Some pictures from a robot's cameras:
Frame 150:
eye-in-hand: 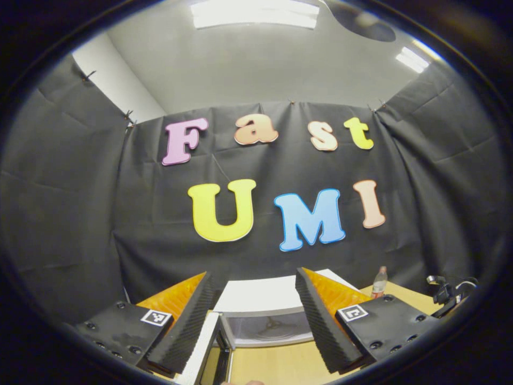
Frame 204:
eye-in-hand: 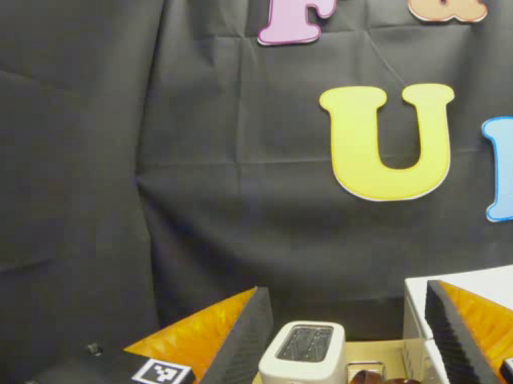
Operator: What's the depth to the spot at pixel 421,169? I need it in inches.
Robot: 28.1 inches
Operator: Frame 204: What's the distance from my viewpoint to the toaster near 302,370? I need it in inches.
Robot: 18.3 inches
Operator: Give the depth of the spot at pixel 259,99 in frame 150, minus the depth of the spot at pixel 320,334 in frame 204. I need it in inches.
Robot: 63.7 inches
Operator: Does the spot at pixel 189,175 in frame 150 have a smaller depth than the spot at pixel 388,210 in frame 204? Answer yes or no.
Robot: no
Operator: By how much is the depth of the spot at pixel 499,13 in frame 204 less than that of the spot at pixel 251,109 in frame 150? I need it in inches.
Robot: 15.4 inches
